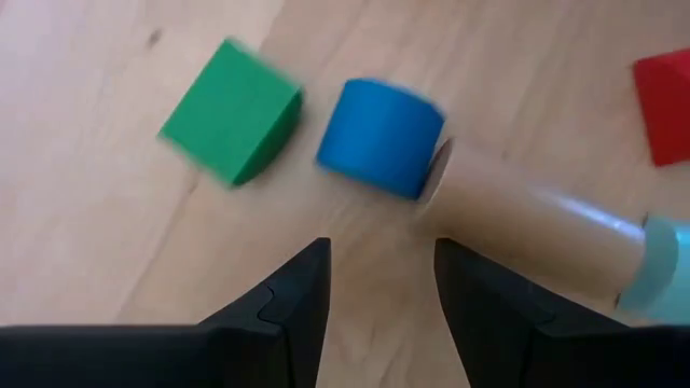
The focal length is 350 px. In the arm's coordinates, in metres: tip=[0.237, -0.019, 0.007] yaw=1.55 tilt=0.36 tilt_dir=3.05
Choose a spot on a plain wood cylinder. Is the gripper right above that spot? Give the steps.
Plain wood cylinder: at (529, 233)
Where the gripper would land: (375, 251)
Offset right in the image ≈ 0.039 m
Offset up in the image ≈ 0.010 m
Image right, in the arm's axes = (cos(yaw), sin(yaw)) = (cos(1.55), sin(1.55)) = (0.021, 1.000)
Image up, in the arm's axes = (-sin(yaw), cos(yaw)) = (-1.000, 0.021)
Move = offset right × image right + offset up × image up = 0.039 × (0.021, 1.000) + 0.010 × (-1.000, 0.021) = (-0.009, 0.039) m
New position = tip + move = (0.237, -0.019) + (-0.009, 0.039) = (0.228, 0.020) m
Distance to move = √((-0.009)² + 0.039²) = 0.040 m
Lined up (within 0.02 m)? 0.040 ≥ 0.02, so no
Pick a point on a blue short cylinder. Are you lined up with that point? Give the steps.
Blue short cylinder: at (380, 137)
Where the gripper would land: (375, 251)
Offset right in the image ≈ -0.001 m
Offset up in the image ≈ 0.037 m
Image right, in the arm's axes = (cos(yaw), sin(yaw)) = (cos(1.55), sin(1.55)) = (0.021, 1.000)
Image up, in the arm's axes = (-sin(yaw), cos(yaw)) = (-1.000, 0.021)
Move = offset right × image right + offset up × image up = -0.001 × (0.021, 1.000) + 0.037 × (-1.000, 0.021) = (-0.037, 0.000) m
New position = tip + move = (0.237, -0.019) + (-0.037, 0.000) = (0.200, -0.019) m
Distance to move = √((-0.037)² + 0.000²) = 0.037 m
Lined up (within 0.02 m)? 0.037 ≥ 0.02, so no
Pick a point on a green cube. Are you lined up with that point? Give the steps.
Green cube: at (230, 111)
Where the gripper would land: (375, 251)
Offset right in the image ≈ -0.045 m
Offset up in the image ≈ 0.045 m
Image right, in the arm's axes = (cos(yaw), sin(yaw)) = (cos(1.55), sin(1.55)) = (0.021, 1.000)
Image up, in the arm's axes = (-sin(yaw), cos(yaw)) = (-1.000, 0.021)
Move = offset right × image right + offset up × image up = -0.045 × (0.021, 1.000) + 0.045 × (-1.000, 0.021) = (-0.046, -0.044) m
New position = tip + move = (0.237, -0.019) + (-0.046, -0.044) = (0.191, -0.063) m
Distance to move = √((-0.046)² + (-0.044)²) = 0.064 m
Lined up (within 0.02 m)? 0.064 ≥ 0.02, so no
